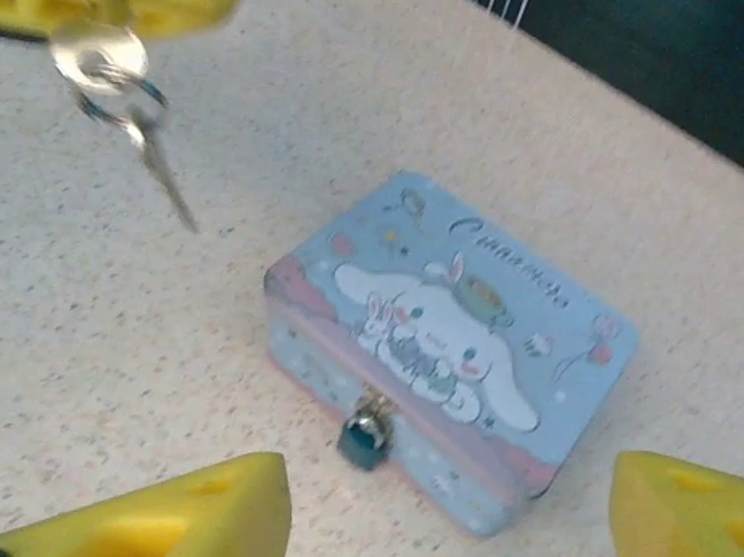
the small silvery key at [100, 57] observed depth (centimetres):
10.7
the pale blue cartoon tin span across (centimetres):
17.2
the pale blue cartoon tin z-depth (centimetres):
31.7
